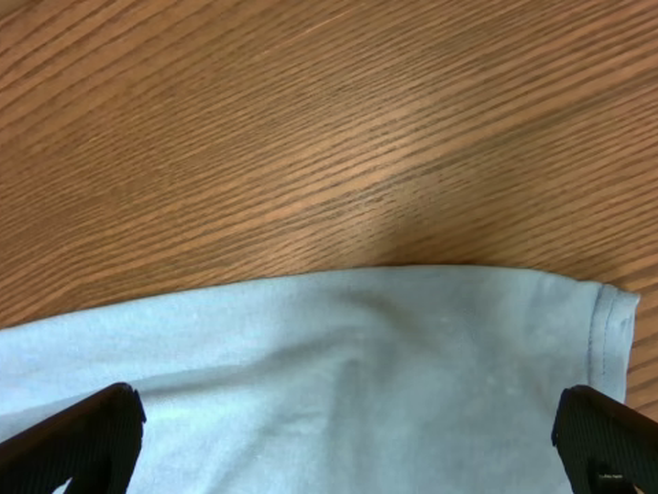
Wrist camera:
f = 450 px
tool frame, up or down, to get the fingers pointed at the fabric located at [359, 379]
down
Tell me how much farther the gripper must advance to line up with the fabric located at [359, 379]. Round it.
11 cm
